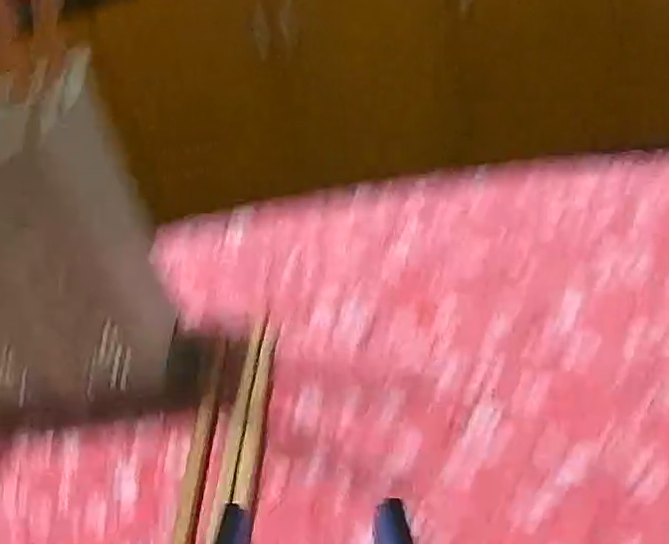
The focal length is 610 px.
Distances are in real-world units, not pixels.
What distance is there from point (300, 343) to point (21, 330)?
125 mm

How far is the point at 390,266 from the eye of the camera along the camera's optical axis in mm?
317

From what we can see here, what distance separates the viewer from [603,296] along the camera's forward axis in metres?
0.271

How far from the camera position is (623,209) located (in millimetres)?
324

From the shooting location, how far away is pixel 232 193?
1.475 meters

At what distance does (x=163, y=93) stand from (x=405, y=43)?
54.1 cm

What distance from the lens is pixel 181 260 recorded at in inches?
14.23

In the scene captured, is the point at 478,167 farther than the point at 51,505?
Yes

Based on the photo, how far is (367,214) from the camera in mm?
362

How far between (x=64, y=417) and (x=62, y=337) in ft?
0.170

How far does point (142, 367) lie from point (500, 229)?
19.7 cm

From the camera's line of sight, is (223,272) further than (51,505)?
Yes

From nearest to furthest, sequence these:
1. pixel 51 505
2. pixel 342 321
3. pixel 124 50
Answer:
pixel 51 505
pixel 342 321
pixel 124 50

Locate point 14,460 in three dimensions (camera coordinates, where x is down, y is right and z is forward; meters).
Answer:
(0.086, -0.154, 0.256)

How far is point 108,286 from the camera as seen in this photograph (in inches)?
8.73

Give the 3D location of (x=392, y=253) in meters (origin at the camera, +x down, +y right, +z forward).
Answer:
(-0.010, 0.031, 0.325)

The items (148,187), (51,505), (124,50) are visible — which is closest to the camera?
(51,505)

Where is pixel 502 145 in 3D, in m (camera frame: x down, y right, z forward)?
(-0.316, 0.408, 1.455)

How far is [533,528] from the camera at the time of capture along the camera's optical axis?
0.603ft

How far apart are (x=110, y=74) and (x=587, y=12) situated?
3.551 feet

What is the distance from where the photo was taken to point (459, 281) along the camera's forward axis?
0.298 m

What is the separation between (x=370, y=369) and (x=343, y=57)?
1161 millimetres

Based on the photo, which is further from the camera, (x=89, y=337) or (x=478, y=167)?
(x=478, y=167)
